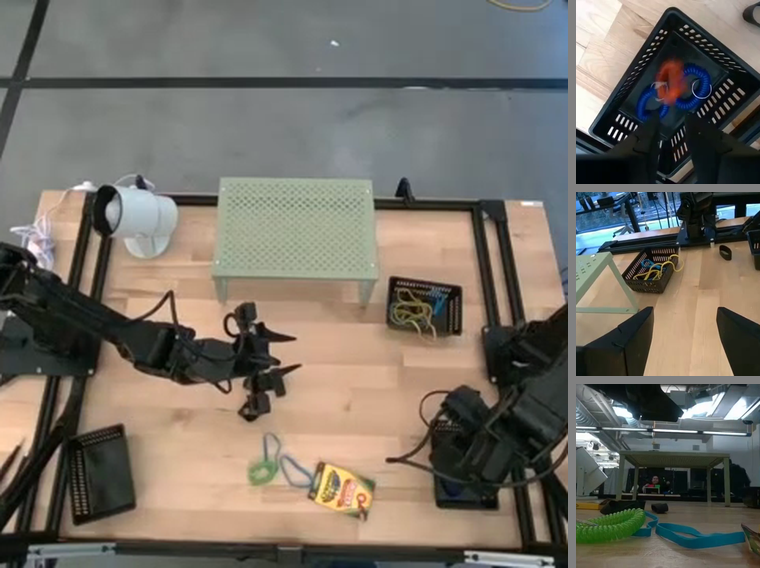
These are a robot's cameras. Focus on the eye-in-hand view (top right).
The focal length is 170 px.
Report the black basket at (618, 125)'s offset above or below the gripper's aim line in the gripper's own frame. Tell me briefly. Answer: Move 5.8 cm down.
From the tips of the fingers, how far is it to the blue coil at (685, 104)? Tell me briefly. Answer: Approximately 10.3 cm.
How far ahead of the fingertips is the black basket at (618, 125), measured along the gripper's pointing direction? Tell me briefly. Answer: It's 8.4 cm.
